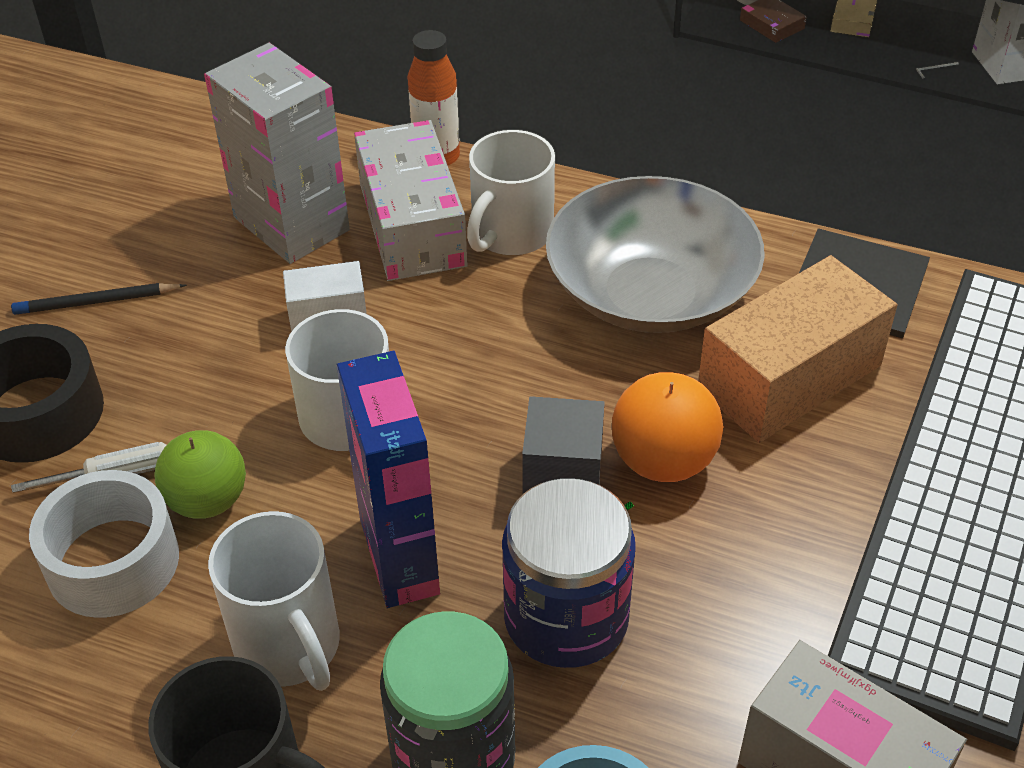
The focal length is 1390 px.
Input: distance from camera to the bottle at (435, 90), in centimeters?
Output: approx. 125.3 centimeters
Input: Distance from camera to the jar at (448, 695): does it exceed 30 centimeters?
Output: yes
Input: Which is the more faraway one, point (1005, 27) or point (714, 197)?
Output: point (1005, 27)
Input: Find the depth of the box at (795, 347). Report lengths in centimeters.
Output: approx. 105.3 centimeters
